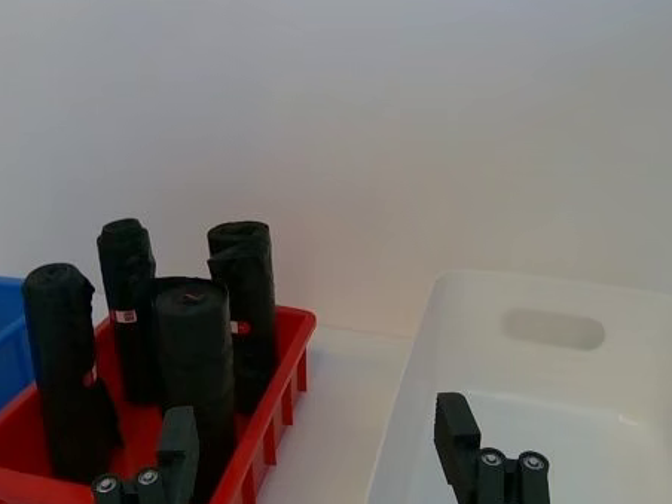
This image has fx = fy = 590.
Question: Which is the more faraway one, the surface at (30, 94) or the white box located at (571, 397)?
Answer: surface at (30, 94)

Question: Distance of the surface at (367, 61) from camera < 0.9 meters?
Answer: Yes.

Question: Quick one: depth of the surface at (6, 109)? I need it in m. Just the number.
Answer: 0.613

Question: How far away does the surface at (305, 281) sit from the point where this was shot? I need it in m. Just the number.
Answer: 0.613

Question: Distance of the surface at (125, 324) from the lens? I need it in m. Just the number.
Answer: 0.464

Question: Checking: how far is the surface at (412, 360) from my camera right now? I need it in m. Just the number.
Answer: 0.377

Question: Please tell me the depth of the surface at (482, 81) as seen from the camera. I need it in m. Just the number.
Answer: 0.494

Question: Not the pixel distance, the real one: how far is the surface at (125, 324) from the surface at (367, 61)? I need it in m. Just the number.
Answer: 0.303

